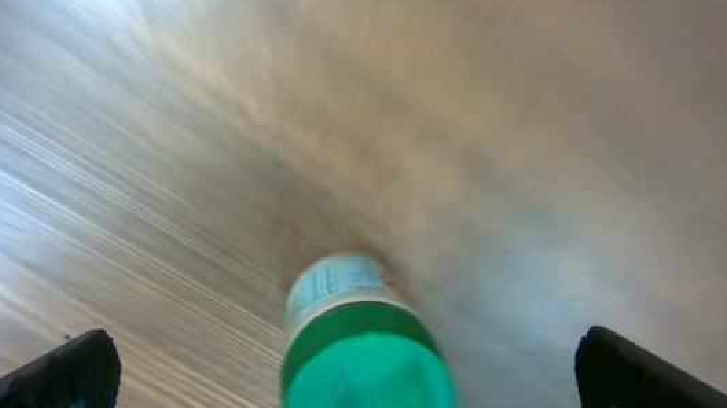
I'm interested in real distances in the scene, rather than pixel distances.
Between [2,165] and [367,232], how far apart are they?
0.586 ft

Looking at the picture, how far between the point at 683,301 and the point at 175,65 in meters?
0.310

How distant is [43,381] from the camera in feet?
0.231

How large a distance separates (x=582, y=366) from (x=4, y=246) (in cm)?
25.2

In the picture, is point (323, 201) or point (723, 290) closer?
point (323, 201)

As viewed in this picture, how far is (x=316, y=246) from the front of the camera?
232 mm

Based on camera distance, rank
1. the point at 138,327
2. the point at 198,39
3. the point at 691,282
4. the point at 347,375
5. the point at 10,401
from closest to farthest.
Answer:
1. the point at 10,401
2. the point at 347,375
3. the point at 198,39
4. the point at 138,327
5. the point at 691,282

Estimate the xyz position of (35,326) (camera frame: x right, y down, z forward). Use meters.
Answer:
(-0.169, 0.063, 0.223)

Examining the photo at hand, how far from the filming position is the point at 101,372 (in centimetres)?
8.6

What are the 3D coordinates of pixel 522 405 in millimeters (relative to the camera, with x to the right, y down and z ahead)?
(95, 121, 271)

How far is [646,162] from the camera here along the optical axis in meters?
0.244

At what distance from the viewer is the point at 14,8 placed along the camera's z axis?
19.0cm

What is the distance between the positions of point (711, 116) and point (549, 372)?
169mm

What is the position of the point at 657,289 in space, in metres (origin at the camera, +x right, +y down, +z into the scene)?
(0.171, 0.050, 0.264)

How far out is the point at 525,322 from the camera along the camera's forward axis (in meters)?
0.258

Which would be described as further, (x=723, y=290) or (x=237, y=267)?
(x=723, y=290)

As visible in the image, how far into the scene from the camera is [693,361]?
0.279 metres

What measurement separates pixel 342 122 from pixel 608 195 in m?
0.150

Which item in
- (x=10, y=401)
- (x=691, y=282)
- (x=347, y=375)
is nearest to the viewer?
(x=10, y=401)

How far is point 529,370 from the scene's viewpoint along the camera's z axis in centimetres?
26.6

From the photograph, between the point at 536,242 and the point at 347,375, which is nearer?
the point at 347,375

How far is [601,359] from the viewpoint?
86 mm

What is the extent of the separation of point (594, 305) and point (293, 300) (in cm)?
17.3
